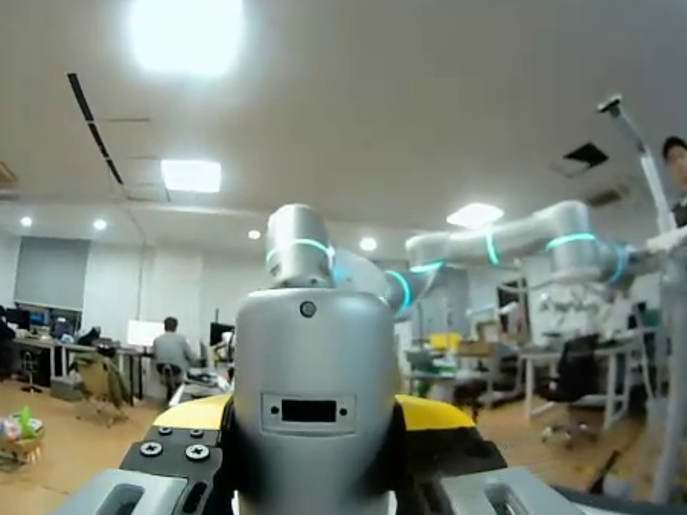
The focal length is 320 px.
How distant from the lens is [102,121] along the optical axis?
1877mm

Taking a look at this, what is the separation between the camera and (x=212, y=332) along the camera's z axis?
401.4 cm

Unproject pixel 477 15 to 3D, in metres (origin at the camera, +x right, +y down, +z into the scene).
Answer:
(0.789, -1.360, 1.332)

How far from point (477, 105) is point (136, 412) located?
4774mm

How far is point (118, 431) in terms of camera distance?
7.285 feet

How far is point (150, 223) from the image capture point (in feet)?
12.487

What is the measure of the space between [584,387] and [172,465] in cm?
305.1

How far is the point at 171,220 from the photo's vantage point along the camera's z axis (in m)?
3.790

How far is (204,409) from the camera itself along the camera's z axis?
0.283 feet

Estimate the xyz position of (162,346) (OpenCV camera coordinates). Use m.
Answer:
(-2.186, 1.091, 3.373)

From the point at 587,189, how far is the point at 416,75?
10.378ft

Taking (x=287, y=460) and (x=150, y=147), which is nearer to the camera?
(x=287, y=460)

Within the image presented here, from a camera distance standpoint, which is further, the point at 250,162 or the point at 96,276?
the point at 96,276

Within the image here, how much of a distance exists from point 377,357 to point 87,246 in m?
5.602

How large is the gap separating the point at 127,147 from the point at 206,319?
2.815 meters

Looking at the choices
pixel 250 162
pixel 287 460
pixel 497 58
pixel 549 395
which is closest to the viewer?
pixel 287 460

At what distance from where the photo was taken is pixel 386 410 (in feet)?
0.274

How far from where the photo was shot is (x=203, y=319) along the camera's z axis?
4.339 m

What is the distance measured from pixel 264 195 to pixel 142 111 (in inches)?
72.07

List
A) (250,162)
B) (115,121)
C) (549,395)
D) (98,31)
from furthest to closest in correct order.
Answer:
(250,162) > (549,395) > (115,121) > (98,31)

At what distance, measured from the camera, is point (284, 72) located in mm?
1828

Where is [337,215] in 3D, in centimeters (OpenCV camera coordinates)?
(-7.8, -55.3, 424.5)
